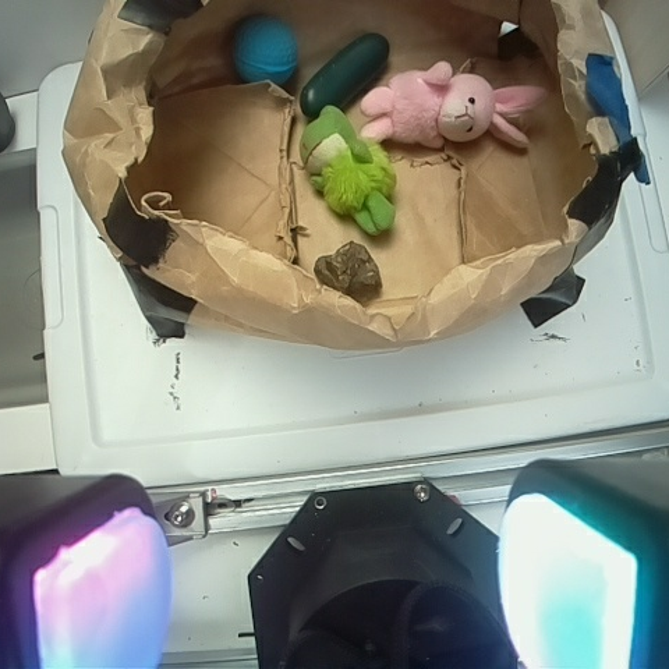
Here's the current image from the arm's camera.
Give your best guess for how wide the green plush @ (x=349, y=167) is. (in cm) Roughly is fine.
4 cm
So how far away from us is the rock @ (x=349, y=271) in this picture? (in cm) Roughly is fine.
26 cm
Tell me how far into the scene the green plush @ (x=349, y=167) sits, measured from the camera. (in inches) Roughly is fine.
10 in
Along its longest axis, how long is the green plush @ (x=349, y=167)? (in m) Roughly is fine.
0.07 m
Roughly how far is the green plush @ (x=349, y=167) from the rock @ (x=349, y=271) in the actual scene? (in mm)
58 mm
